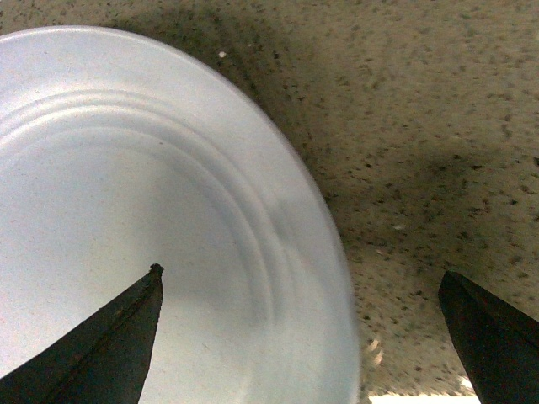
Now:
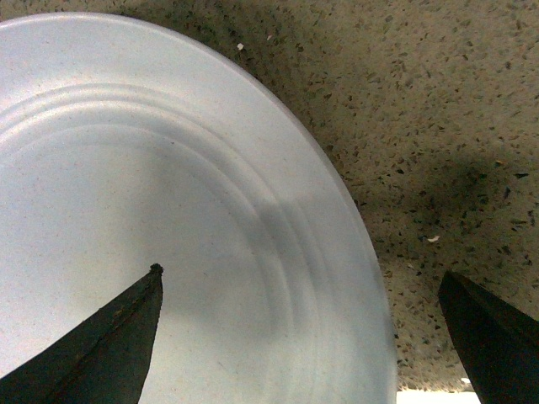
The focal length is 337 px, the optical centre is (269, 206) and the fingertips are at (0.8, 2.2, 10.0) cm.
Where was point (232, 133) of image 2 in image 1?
[214, 134]
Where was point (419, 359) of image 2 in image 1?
[389, 338]
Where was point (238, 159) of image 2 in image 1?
[222, 158]
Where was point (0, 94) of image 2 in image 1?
[2, 100]
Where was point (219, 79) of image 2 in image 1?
[202, 86]
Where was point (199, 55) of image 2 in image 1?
[184, 64]
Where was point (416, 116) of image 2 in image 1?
[381, 115]
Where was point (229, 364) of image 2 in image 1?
[214, 346]
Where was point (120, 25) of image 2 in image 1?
[112, 37]
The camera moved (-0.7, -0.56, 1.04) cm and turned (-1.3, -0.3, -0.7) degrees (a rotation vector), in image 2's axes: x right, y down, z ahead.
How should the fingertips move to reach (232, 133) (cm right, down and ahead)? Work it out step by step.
In image 1: (214, 134)
Lens distortion: small
With the camera's turn undone = (214, 134) rotated by (1.3, 0.3, 0.7) degrees = (216, 125)
Parallax in x = 216 - 232 = -16 px
Pixels from centre = 216 - 269 = -53 px
Depth = (focal length * move right - pixels from centre * move ahead) / parallax = (337 * (-0.7) - (-53) * 1.04) / (-16) = (-235.9 - (-55.12)) / (-16) = -180.78 / (-16) = 11.3 cm
Right of the camera = (x - centre x) * depth / focal length = (232 - 269) * 11.3 / 337 = -1.2 cm
Down from the camera = (y - centre y) * depth / focal length = (133 - 206) * 11.3 / 337 = -2.4 cm
Offset = (right, down, depth) - fingertips = (-1.2, -2.4, 11.3) - (0.8, 2.2, 10.0) = (-2.0, -4.6, 1.3) cm
Would the fingertips close on that exact spot? no
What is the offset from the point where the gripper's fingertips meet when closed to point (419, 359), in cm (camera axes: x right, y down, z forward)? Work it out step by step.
In image 1: (389, 338)
Lens distortion: small
With the camera's turn undone = (389, 338) rotated by (1.3, 0.3, 0.7) degrees = (388, 331)
Parallax in x = 388 - 419 = -31 px
Pixels from centre = 388 - 269 = 119 px
Depth = (focal length * move right - pixels from centre * move ahead) / parallax = (337 * (-0.7) - 119 * 1.04) / (-31) = (-235.9 - 123.76) / (-31) = -359.66 / (-31) = 11.6 cm
Right of the camera = (x - centre x) * depth / focal length = (419 - 269) * 11.6 / 337 = 5.2 cm
Down from the camera = (y - centre y) * depth / focal length = (359 - 206) * 11.6 / 337 = 5.3 cm
Offset = (right, down, depth) - fingertips = (5.2, 5.3, 11.6) - (0.8, 2.2, 10.0) = (4.4, 3.1, 1.6) cm
Would the fingertips close on that exact spot? no
